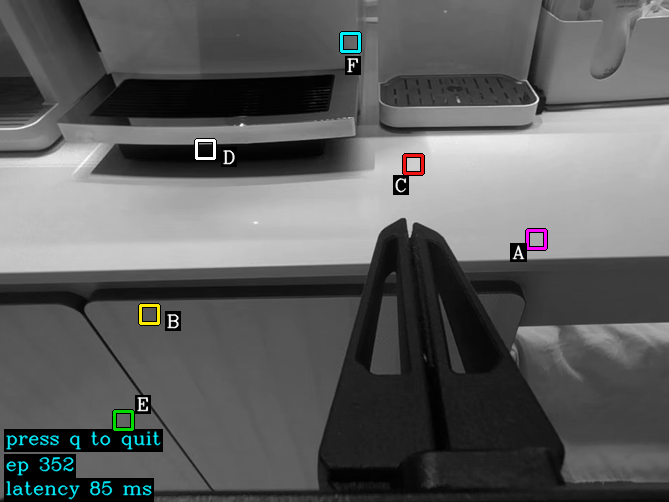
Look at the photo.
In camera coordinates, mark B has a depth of 16.8 in.
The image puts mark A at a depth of 15.1 in.
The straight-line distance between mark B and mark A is 13.9 in.
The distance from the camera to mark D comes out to 19.4 in.
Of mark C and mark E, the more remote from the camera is mark E.
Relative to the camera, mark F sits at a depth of 20.2 in.
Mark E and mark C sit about 18.2 in from each other.
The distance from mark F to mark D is 7.9 in.
